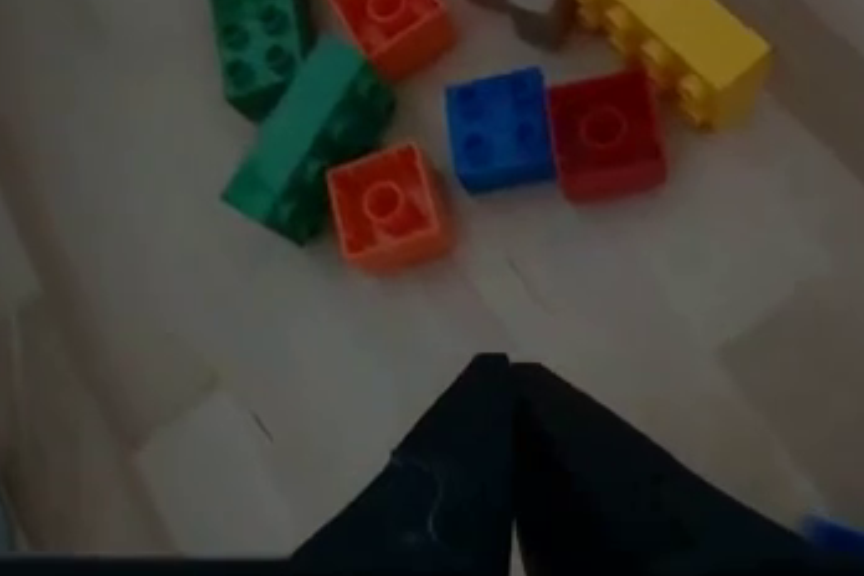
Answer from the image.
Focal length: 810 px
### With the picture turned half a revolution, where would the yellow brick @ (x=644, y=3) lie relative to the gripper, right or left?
left

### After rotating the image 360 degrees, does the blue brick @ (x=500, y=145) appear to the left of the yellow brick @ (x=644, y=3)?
yes

